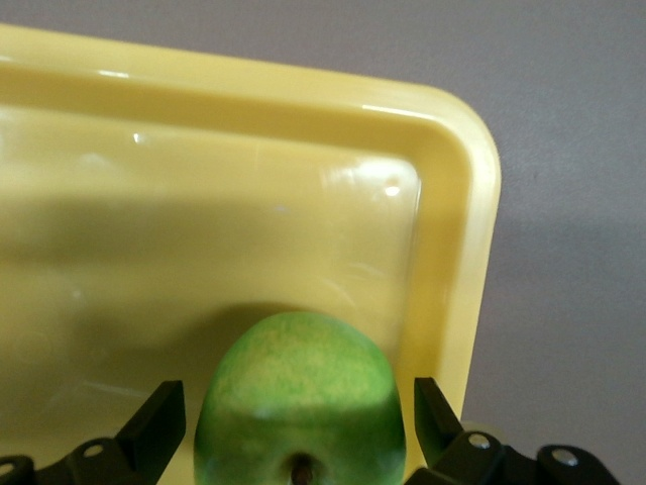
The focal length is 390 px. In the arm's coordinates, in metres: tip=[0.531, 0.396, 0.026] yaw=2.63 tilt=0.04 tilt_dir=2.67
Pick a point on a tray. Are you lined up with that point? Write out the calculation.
Tray: pixel (202, 202)
Going straight down, the gripper lands at: (299, 386)
Error right in the image ≈ -0.041 m
Error up in the image ≈ 0.078 m
Image right, in the arm's axes = (cos(yaw), sin(yaw)) = (cos(2.63), sin(2.63)) = (-0.872, 0.490)
Image up, in the arm's axes = (-sin(yaw), cos(yaw)) = (-0.490, -0.872)
Move = error right · image right + error up · image up = -0.041 · (-0.872, 0.490) + 0.078 · (-0.490, -0.872) = (-0.002, -0.088) m
Goal = tip + move = (0.531, 0.396) + (-0.002, -0.088) = (0.529, 0.308) m
Distance to move = √((-0.002)² + (-0.088)²) = 0.088 m
Lined up (within 0.02 m)? 0.088 ≥ 0.02, so no
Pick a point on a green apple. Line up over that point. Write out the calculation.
Green apple: pixel (300, 375)
Going straight down, the gripper lands at: (299, 386)
Error right in the image ≈ 0.002 m
Error up in the image ≈ 0.021 m
Image right, in the arm's axes = (cos(yaw), sin(yaw)) = (cos(2.63), sin(2.63)) = (-0.872, 0.490)
Image up, in the arm's axes = (-sin(yaw), cos(yaw)) = (-0.490, -0.872)
Move = error right · image right + error up · image up = 0.002 · (-0.872, 0.490) + 0.021 · (-0.490, -0.872) = (-0.012, -0.017) m
Goal = tip + move = (0.531, 0.396) + (-0.012, -0.017) = (0.519, 0.379) m
Distance to move = √((-0.012)² + (-0.017)²) = 0.021 m
Lined up before the move (within 0.02 m)? 0.021 ≥ 0.02, so no
